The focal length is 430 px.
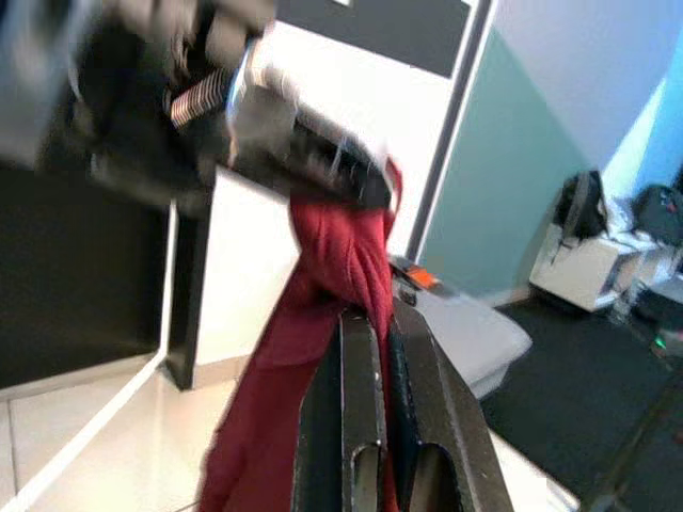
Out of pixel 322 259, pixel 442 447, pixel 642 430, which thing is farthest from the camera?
pixel 642 430

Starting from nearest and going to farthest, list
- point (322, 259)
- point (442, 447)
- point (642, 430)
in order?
point (442, 447) < point (322, 259) < point (642, 430)

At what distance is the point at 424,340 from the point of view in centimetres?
8.2

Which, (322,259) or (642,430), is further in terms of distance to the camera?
(642,430)

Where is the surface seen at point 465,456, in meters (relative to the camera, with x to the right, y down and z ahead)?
(0.019, 0.031, 0.065)

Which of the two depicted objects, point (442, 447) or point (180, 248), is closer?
point (442, 447)

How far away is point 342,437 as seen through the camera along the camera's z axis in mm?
65

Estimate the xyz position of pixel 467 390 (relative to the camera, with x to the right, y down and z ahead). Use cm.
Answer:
(2.3, 2.5, 7.9)

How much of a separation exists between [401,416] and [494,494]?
17mm

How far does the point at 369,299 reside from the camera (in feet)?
0.294

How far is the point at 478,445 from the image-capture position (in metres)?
0.067

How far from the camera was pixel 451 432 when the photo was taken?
0.220 feet

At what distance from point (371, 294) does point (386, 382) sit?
0.020 meters

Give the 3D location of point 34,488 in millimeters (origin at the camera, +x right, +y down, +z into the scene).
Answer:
(-650, 504, 925)

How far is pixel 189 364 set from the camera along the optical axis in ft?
3.739

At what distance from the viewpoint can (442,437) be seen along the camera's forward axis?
66 mm

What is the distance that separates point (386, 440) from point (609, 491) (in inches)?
46.97

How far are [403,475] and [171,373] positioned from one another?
125.0cm

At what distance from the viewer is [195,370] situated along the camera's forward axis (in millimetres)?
1156

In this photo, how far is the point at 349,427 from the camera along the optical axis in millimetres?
65
